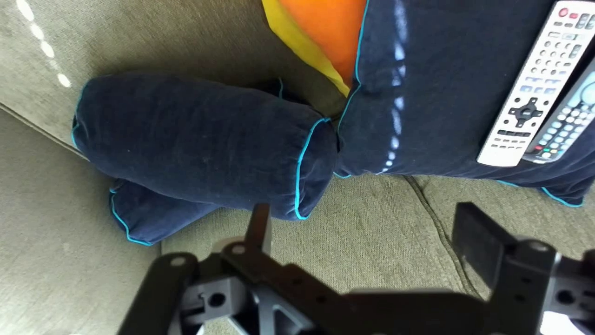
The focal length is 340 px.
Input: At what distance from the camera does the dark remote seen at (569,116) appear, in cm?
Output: Approx. 38.9 cm.
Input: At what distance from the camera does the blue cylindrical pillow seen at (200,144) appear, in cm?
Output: Approx. 45.9 cm.
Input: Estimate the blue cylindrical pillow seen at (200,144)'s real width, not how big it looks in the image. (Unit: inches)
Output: Approx. 6.9 in.
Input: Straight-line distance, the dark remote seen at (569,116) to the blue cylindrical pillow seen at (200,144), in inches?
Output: Approx. 17.6 in.
